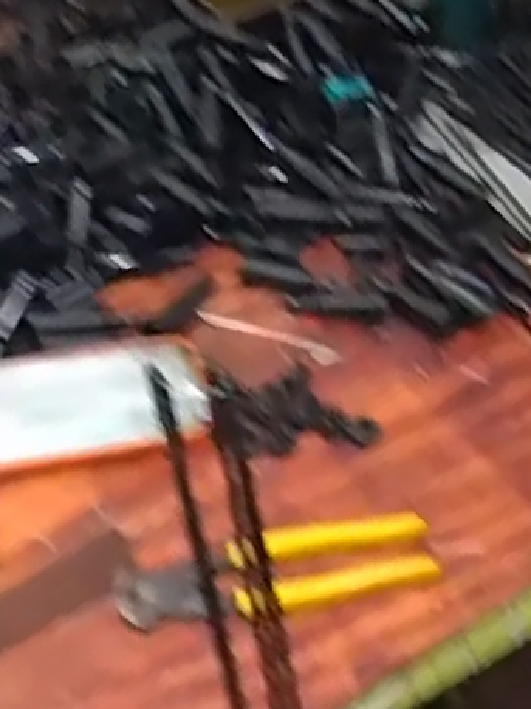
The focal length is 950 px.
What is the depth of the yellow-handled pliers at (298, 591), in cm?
50.1
